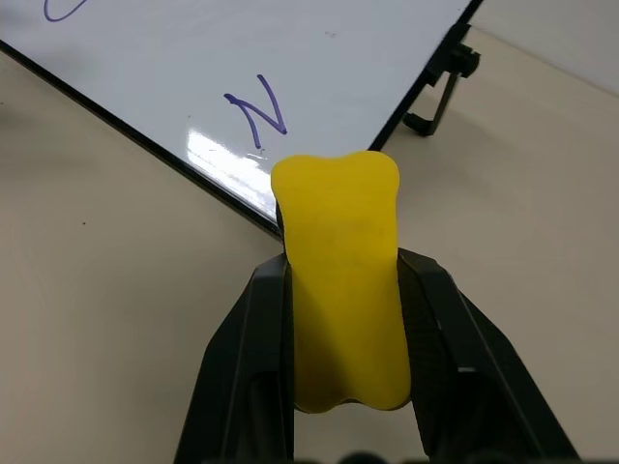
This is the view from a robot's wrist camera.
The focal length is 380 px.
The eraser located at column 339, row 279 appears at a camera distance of 90 mm.
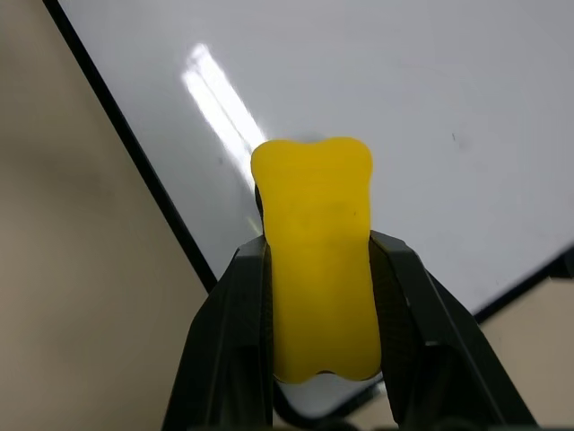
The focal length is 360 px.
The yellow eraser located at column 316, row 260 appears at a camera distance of 91 mm.
